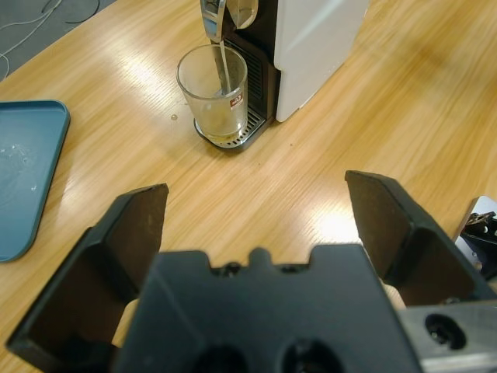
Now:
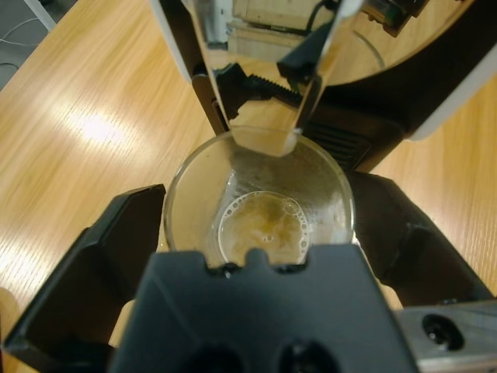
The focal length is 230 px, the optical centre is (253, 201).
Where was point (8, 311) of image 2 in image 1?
[76, 122]
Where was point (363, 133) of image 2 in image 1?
[256, 57]
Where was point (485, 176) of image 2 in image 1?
[361, 141]
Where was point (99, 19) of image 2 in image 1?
out of view
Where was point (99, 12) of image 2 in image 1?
out of view
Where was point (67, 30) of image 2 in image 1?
out of view
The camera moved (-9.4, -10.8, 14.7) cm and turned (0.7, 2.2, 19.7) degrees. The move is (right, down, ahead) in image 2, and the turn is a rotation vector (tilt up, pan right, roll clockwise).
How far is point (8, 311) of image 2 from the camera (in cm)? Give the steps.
Match in image 1: (76, 122)
Lens distortion: too large to triangulate
Depth ≈ 18.6 cm
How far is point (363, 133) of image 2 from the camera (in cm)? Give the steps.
Match in image 1: (256, 57)
Lens distortion: small
Corrected for the turn = (256, 57) rotated by (-0.7, -2.2, -19.7) degrees = (199, 69)
Shift in x = 199 − 363 = -164 px
Pixels from centre = 199 − 253 = -54 px
Depth = (focal length × move right − pixels from centre × move ahead) / shift = (230 × (-9.4) − (-54) × 14.7) / (-164) = (-2162 − (-793.8)) / (-164) = -1368.2 / (-164) = 8.3 cm
